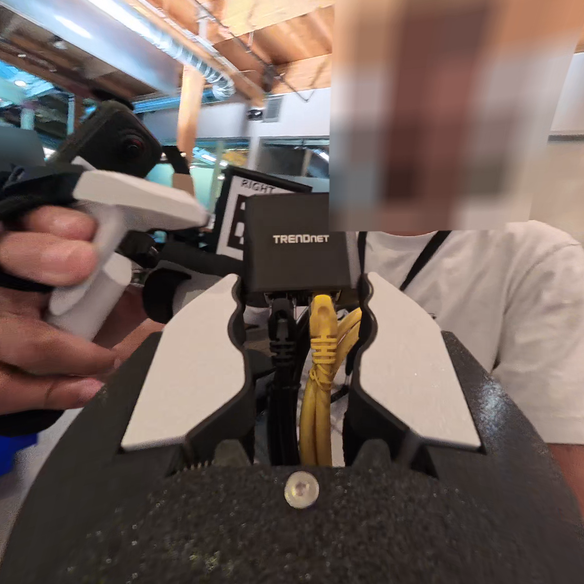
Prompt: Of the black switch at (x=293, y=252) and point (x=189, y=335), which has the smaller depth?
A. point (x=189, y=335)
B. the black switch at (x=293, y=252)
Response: A

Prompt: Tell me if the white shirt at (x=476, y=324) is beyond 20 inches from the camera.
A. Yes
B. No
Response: B

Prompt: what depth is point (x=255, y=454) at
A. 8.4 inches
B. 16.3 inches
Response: B

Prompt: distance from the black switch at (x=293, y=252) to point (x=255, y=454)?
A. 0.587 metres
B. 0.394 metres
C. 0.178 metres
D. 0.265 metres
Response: B

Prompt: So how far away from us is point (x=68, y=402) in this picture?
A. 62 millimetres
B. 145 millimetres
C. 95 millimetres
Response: B

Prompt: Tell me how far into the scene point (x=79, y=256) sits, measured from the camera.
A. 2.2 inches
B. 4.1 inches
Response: B

